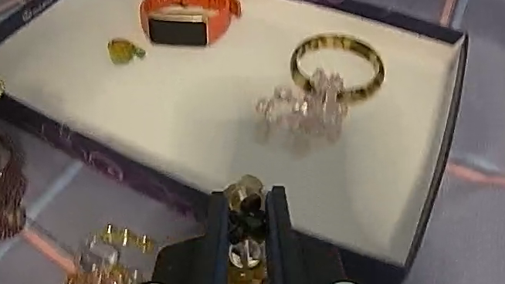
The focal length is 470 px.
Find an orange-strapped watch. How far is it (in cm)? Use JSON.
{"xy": [186, 27], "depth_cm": 31.8}
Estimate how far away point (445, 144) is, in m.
0.228
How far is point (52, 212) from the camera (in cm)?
23.0
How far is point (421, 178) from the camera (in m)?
0.244
